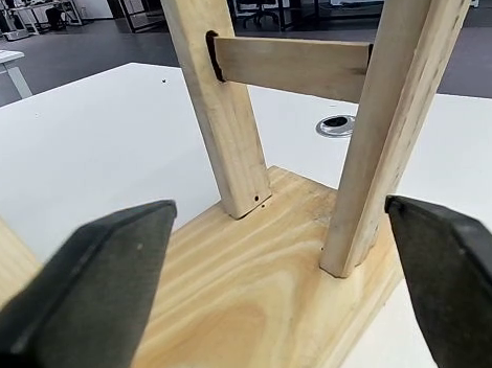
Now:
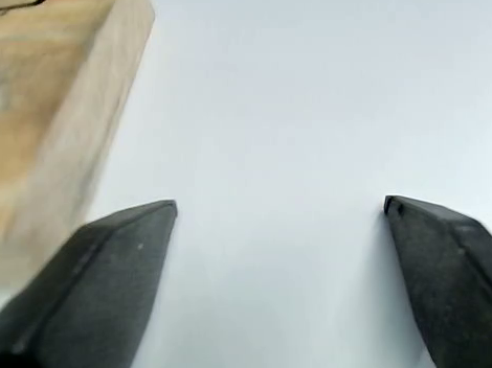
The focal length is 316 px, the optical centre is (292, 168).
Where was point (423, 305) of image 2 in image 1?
on the gripper
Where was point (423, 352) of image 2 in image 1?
out of view
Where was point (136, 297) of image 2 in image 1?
on the gripper
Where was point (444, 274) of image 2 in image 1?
on the gripper
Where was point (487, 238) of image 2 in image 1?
on the gripper
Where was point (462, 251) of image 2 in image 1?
on the gripper
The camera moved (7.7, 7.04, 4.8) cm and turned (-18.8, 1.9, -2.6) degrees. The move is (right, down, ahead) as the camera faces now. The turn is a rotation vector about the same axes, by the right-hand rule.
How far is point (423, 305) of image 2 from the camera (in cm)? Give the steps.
In image 1: it moves with the camera, so can't triangulate
Depth by eye ≈ 7.8 cm
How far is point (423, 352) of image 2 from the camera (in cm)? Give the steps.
In image 1: out of view, so can't triangulate
Depth by eye ≈ 8.1 cm
